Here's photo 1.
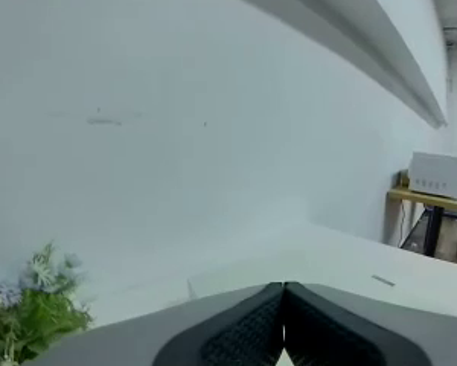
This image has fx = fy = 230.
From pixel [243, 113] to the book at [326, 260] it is 37 centimetres.
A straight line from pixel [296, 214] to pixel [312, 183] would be 11 centimetres long.
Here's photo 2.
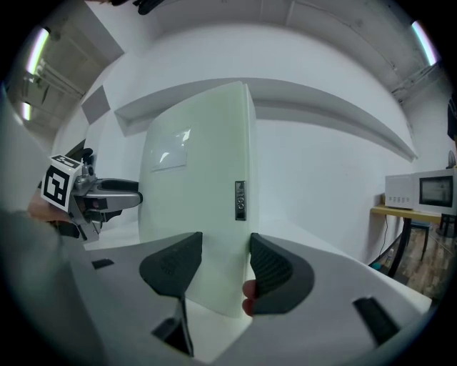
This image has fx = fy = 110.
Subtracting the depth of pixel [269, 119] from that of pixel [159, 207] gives -44 centimetres.
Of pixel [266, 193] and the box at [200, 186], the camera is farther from pixel [266, 193].
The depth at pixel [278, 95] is 52 centimetres.
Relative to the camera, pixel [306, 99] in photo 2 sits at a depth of 50 centimetres.
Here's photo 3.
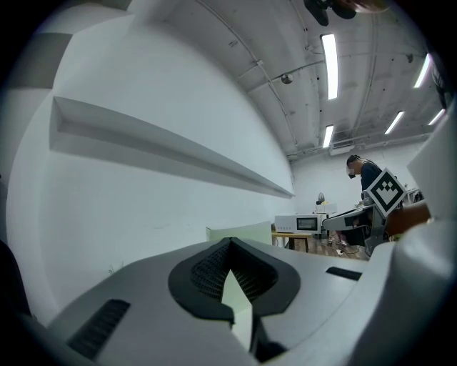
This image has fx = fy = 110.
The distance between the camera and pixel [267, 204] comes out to 167 centimetres.
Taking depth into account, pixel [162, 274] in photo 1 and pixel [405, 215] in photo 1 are 211 centimetres apart.
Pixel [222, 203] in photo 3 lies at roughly 86 centimetres from the camera.
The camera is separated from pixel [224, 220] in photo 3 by 84 centimetres.
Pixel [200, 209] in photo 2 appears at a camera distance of 11 centimetres.
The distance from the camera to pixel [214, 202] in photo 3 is 79 centimetres.
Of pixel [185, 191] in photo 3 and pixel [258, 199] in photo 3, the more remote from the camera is pixel [258, 199] in photo 3.
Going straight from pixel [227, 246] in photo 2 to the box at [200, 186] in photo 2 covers 7 centimetres.
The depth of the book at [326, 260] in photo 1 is 45 centimetres.
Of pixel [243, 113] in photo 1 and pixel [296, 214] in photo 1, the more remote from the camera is pixel [296, 214] in photo 1.
